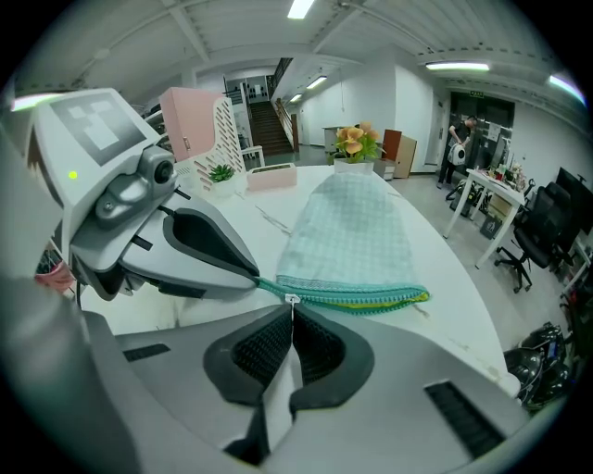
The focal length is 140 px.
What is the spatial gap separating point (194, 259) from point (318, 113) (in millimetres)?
5508

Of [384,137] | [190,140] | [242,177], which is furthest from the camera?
[384,137]

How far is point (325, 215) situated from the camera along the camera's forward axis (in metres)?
0.175

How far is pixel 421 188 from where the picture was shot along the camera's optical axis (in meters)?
2.073

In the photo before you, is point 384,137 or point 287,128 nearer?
point 384,137

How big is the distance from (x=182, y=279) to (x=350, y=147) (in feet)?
1.017

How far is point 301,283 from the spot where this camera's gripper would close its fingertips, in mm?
20

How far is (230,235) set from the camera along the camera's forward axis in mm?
126

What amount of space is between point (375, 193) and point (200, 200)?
19.9 centimetres

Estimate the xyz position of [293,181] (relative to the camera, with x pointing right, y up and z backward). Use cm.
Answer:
(-0.3, 14.4, -36.7)

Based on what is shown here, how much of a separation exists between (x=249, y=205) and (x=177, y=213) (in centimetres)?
22.3

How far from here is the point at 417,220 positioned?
19.4 cm

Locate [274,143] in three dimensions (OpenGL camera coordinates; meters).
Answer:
(-0.699, 3.252, -4.422)

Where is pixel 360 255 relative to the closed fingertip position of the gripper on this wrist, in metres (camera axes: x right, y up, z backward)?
(0.075, 0.031, -0.028)

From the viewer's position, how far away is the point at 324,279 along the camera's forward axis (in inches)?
4.49

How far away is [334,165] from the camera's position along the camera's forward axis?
277 millimetres

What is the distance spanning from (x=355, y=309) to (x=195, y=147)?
482mm

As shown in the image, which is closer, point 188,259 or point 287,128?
point 188,259

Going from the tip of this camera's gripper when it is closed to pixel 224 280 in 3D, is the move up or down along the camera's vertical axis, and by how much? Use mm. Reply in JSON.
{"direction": "up", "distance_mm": 19}

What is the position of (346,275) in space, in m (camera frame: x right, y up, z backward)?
(0.046, -0.036, -0.116)

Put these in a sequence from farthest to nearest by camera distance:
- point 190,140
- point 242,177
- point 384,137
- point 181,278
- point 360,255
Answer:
point 384,137
point 242,177
point 190,140
point 360,255
point 181,278

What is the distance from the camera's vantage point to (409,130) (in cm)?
205.8

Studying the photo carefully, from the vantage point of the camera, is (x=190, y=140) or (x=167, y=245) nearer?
(x=167, y=245)

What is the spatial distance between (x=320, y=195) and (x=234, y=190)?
0.953 ft

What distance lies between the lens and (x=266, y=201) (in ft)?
1.019

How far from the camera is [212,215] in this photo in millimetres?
120

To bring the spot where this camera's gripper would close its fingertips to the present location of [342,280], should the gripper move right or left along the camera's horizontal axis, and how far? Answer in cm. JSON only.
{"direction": "right", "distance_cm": 4.7}
